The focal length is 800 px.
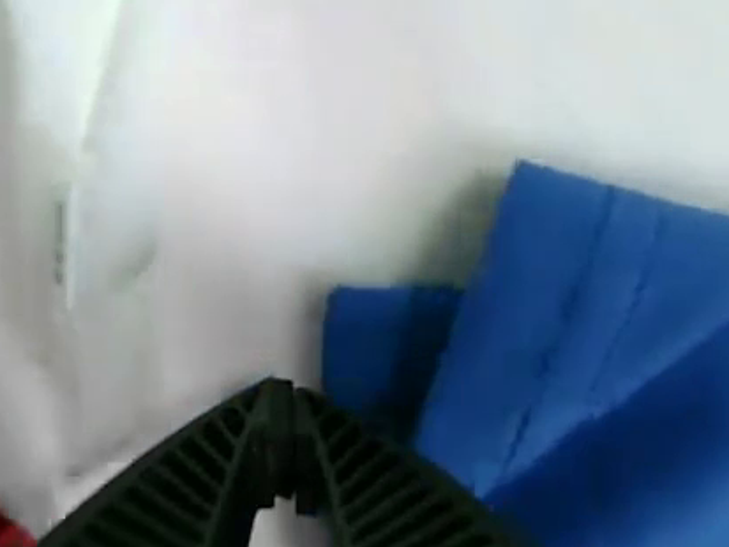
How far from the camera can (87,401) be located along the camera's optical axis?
4.36 inches

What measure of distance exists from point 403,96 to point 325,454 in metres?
0.05

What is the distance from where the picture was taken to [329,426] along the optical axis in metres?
0.12

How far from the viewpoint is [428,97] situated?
0.11 m

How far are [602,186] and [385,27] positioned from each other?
38mm

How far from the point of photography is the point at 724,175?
11.8 cm

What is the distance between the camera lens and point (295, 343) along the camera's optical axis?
0.413ft

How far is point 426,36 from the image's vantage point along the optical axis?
0.11 metres

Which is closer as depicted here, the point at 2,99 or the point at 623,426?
the point at 2,99

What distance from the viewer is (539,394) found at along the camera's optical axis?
0.12 m

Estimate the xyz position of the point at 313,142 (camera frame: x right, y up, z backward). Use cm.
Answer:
(-0.7, 1.9, -11.5)

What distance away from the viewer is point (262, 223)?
0.12 meters

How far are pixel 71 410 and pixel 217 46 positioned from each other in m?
0.05

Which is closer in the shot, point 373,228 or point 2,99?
point 2,99

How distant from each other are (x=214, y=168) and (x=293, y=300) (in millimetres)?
24

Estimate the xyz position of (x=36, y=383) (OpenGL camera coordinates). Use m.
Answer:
(-0.044, -0.015, -0.105)

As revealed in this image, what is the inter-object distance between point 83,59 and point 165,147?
0.02 metres

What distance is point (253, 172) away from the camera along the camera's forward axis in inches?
4.57

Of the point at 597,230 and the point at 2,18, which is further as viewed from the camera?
the point at 597,230

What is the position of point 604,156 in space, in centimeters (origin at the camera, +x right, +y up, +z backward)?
(3.4, 1.7, -11.7)

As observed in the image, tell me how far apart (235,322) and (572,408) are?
53 mm
